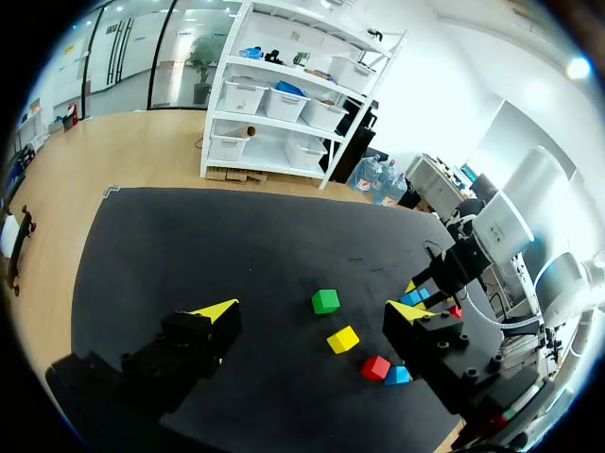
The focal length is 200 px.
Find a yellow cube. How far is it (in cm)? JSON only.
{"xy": [343, 340], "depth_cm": 24.9}
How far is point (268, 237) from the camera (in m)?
0.357
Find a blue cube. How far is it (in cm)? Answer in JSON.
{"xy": [398, 375], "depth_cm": 23.1}
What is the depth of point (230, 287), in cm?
26.6
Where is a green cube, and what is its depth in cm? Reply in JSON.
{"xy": [326, 302], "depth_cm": 28.4}
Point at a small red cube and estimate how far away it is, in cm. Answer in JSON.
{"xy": [374, 370], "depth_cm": 22.9}
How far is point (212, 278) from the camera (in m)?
0.262
